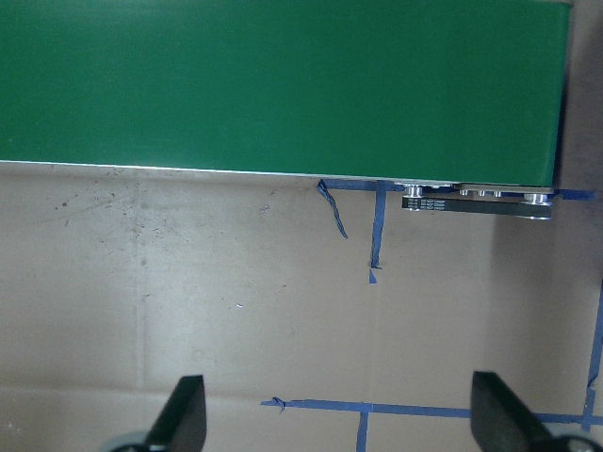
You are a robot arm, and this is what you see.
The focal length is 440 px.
**Sideways and up-down adjustment to point the claw at the glossy green conveyor belt in cm? Roughly is fine. Tell me briefly.**
Move 10 cm right and 15 cm up to align with the glossy green conveyor belt.

**how far do I still have to push forward to be even with the glossy green conveyor belt
Measure in cm. Roughly is fine. Tell me briefly.**
Around 22 cm forward.

